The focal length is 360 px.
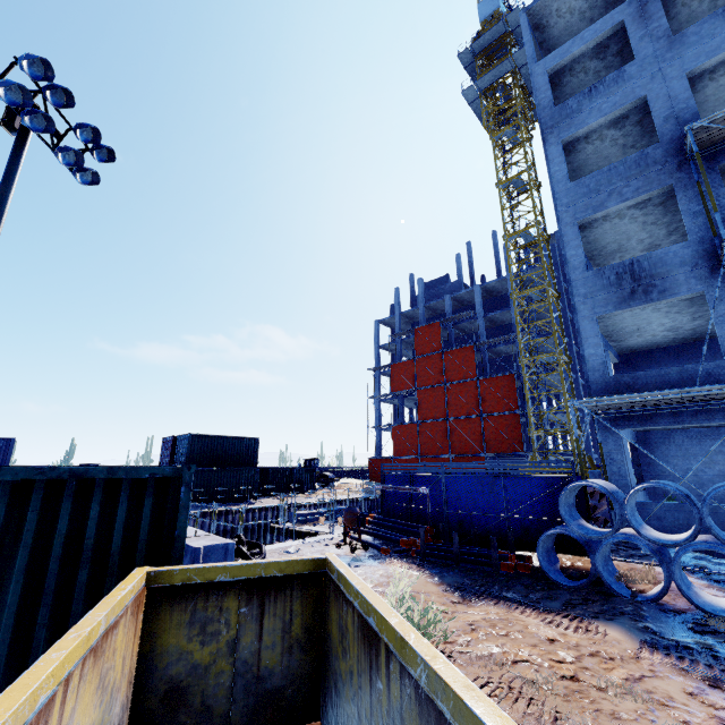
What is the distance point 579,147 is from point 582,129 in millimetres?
1575

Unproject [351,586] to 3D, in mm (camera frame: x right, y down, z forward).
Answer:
(-85, 1773, 2873)

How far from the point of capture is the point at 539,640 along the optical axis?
18.6 ft

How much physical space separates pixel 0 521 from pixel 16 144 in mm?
9838

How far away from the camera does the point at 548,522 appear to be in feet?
32.3

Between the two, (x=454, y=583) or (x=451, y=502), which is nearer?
(x=454, y=583)

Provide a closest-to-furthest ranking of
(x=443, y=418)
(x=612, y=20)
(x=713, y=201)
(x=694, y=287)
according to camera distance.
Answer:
(x=713, y=201) → (x=694, y=287) → (x=612, y=20) → (x=443, y=418)

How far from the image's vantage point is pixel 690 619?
254 inches

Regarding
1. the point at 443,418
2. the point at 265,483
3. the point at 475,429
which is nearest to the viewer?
the point at 265,483

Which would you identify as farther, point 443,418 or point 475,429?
point 443,418

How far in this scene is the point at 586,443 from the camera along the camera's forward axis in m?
36.3

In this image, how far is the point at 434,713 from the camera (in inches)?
63.3

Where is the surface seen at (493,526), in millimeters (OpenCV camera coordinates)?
(3900, 4879, 10805)

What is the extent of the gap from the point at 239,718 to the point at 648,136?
22411mm

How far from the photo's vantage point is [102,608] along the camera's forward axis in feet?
7.77

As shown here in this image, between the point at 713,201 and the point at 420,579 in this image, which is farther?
the point at 713,201

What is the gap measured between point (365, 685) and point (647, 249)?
20.9 m

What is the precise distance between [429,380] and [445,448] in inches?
320

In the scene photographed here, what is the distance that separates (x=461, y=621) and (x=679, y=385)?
996 cm

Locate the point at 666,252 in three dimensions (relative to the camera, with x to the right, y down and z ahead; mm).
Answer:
(10056, -3651, 11984)

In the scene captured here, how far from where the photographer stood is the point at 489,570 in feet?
29.6

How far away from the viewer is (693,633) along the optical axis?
19.8 feet

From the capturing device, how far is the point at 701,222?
11.5 metres
